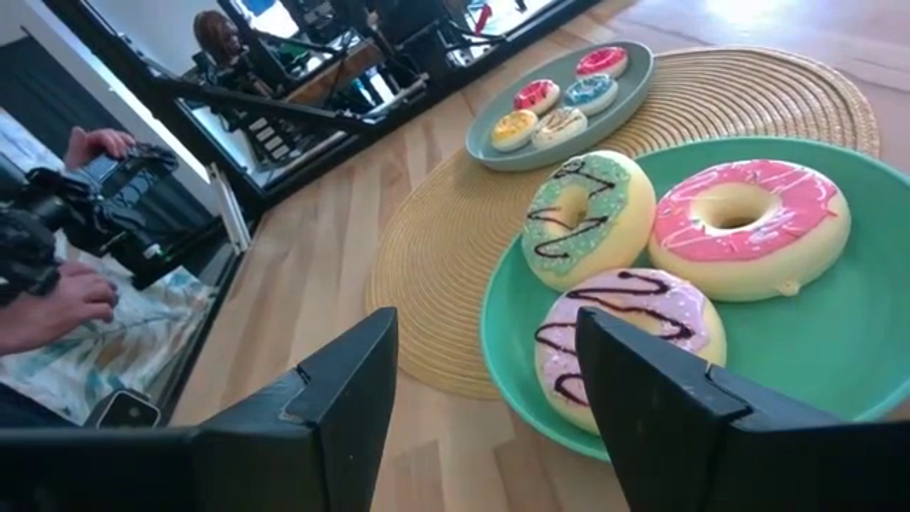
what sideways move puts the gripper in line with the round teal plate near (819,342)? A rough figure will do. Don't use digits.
Thirteen centimetres to the right
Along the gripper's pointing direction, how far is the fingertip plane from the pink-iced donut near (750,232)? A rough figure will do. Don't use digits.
Nine centimetres
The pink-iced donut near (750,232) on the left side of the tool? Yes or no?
No
